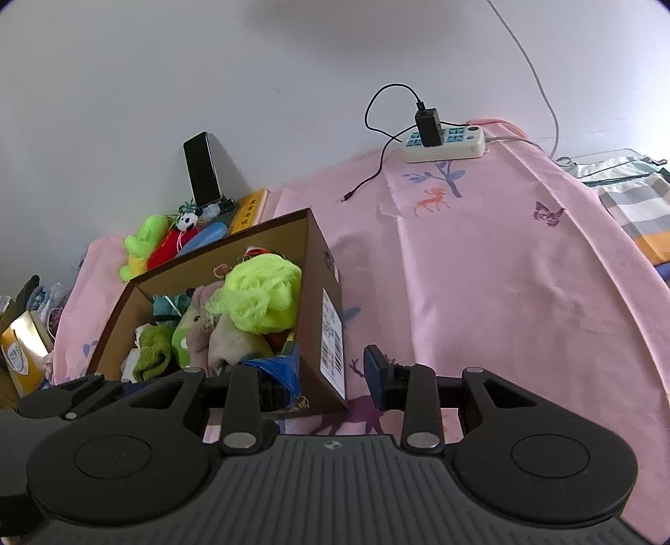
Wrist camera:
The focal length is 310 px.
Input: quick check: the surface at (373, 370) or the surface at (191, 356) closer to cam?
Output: The surface at (373, 370)
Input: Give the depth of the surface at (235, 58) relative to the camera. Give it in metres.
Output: 0.497 metres
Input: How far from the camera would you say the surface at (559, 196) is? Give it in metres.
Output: 0.354 metres
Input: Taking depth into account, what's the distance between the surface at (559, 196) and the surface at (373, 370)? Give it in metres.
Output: 0.421 metres
